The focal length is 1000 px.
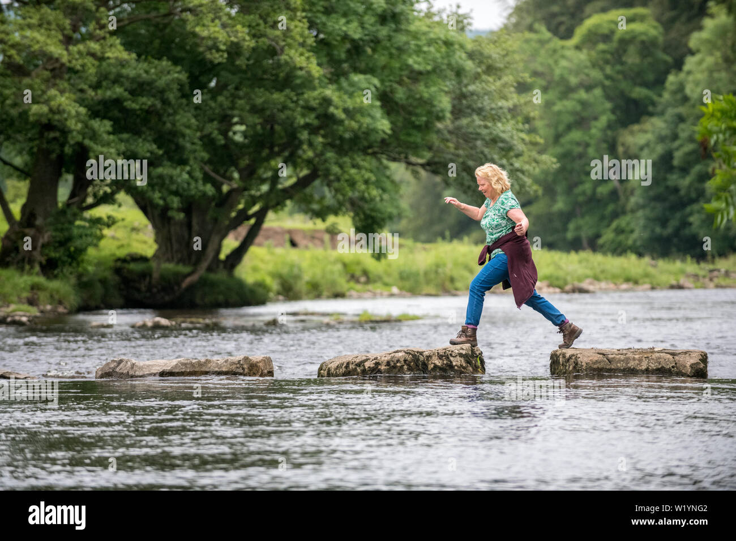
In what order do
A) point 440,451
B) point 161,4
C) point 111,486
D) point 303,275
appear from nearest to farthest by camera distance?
point 111,486, point 440,451, point 161,4, point 303,275

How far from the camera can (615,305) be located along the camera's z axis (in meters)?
32.8

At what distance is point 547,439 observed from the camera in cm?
731

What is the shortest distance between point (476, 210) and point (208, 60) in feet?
64.0

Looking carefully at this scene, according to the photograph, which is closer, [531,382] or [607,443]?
[607,443]

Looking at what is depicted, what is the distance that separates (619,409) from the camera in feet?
28.8

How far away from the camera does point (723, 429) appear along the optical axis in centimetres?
771

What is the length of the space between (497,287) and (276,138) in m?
22.5

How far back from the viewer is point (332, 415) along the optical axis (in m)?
8.64

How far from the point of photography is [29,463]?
256 inches

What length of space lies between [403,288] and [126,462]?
1616 inches

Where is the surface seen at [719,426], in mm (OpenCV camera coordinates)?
(2752, 1224, 7832)

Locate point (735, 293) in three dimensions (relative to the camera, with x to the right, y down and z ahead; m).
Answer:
(15.56, 0.97, 42.44)

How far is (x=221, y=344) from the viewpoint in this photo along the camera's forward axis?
17812 mm

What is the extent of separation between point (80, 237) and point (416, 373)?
18.1 meters

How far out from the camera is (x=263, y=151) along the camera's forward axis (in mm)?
31844

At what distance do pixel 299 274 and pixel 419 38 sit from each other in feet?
42.4

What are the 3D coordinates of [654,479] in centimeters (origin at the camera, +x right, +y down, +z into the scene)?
(172, 125, 601)

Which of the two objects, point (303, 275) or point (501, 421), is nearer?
point (501, 421)

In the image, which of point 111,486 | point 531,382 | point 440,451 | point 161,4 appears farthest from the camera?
point 161,4

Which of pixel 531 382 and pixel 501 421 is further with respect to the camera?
pixel 531 382

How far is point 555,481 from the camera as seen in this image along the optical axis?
5949 mm

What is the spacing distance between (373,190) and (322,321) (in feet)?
21.9
